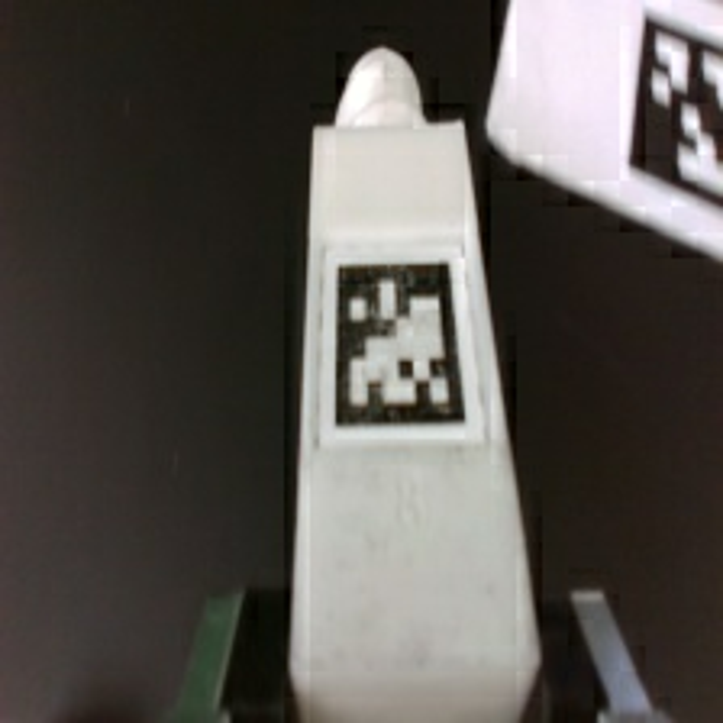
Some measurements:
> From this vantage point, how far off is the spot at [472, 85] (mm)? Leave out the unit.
204
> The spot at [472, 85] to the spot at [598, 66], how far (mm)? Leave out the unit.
50
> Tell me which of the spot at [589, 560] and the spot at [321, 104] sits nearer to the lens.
spot at [589, 560]
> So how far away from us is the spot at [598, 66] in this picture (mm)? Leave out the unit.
204
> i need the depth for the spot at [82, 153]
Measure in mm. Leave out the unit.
198
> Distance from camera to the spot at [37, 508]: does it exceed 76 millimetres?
yes
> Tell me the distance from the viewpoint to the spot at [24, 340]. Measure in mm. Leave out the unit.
177
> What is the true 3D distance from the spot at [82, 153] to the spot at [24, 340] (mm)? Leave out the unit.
47
